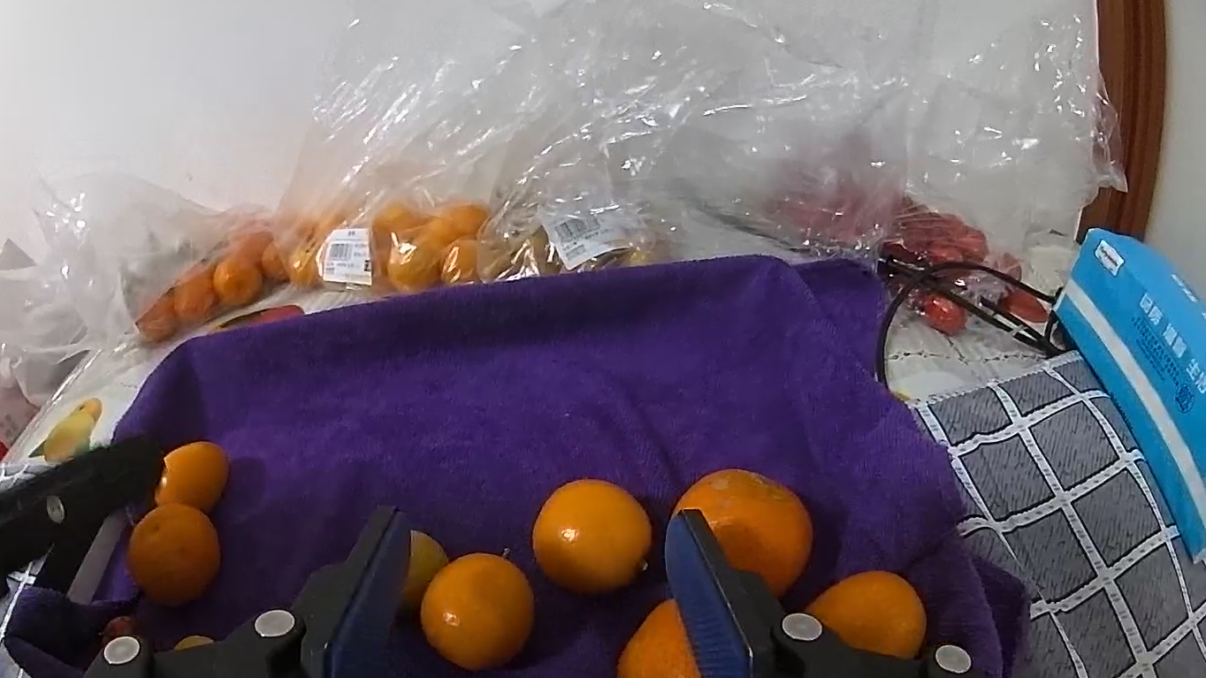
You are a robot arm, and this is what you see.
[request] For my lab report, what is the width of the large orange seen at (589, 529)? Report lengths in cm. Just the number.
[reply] 3.3
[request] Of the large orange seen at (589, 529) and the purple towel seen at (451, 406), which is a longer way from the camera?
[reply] purple towel
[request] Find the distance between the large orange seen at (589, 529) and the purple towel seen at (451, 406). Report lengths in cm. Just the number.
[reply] 10.9
